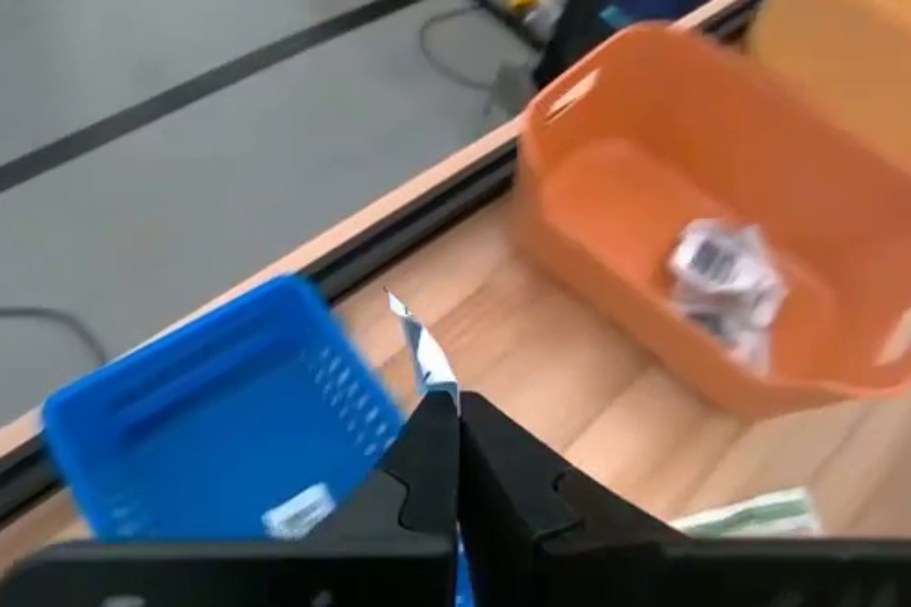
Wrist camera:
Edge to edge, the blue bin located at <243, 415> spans 11.2 cm.
